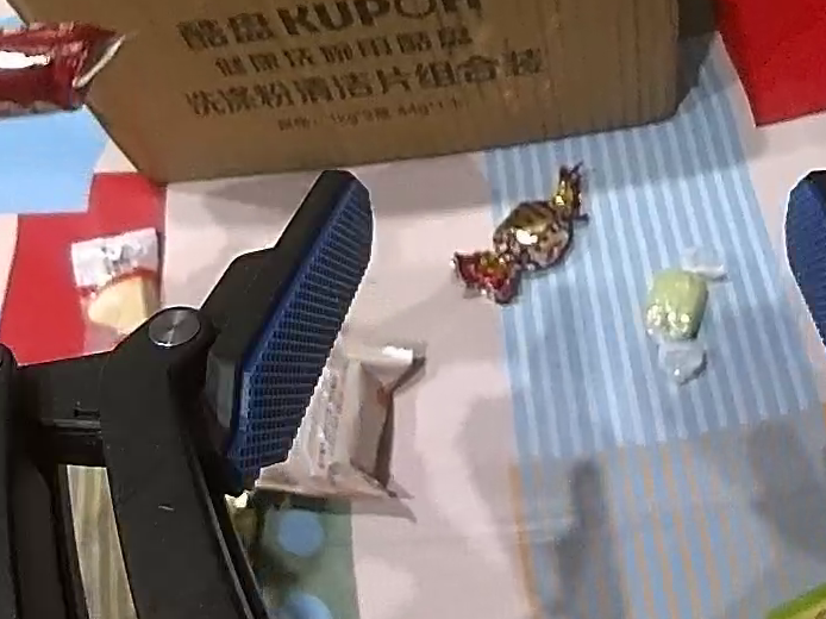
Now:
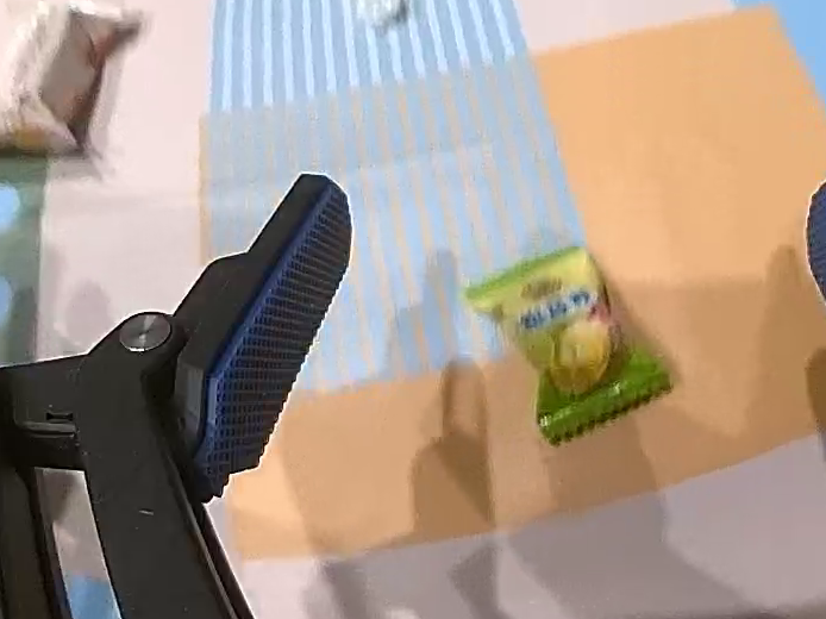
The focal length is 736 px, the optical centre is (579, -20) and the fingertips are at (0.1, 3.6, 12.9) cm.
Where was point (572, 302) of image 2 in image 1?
out of view
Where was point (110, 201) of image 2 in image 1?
[419, 542]
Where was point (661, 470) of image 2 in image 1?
out of view
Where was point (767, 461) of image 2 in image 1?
out of view
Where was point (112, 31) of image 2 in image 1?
[401, 372]
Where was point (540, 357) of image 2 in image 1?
out of view
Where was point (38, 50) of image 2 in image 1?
[339, 417]
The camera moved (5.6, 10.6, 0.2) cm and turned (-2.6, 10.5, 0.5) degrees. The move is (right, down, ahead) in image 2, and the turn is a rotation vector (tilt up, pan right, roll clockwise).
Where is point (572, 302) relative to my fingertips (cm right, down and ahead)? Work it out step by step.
Match in image 1: out of view, so can't triangulate
Depth ~ 15.6 cm
Right of the camera ~ -0.2 cm
Down from the camera ~ 7.3 cm
From the fingertips = (right, down, depth) - fingertips = (-0.2, 7.3, 15.6) - (0.1, 3.6, 12.9) = (-0.3, 3.7, 2.7) cm
Between the fingers? no
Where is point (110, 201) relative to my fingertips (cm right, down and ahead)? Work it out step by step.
Match in image 1: (419, 542)
Lens distortion: too large to triangulate
Depth ~ 17.4 cm
Right of the camera ~ -13.6 cm
Down from the camera ~ 6.4 cm
From the fingertips = (right, down, depth) - fingertips = (-13.6, 6.4, 17.4) - (0.1, 3.6, 12.9) = (-13.7, 2.8, 4.5) cm
Between the fingers? no
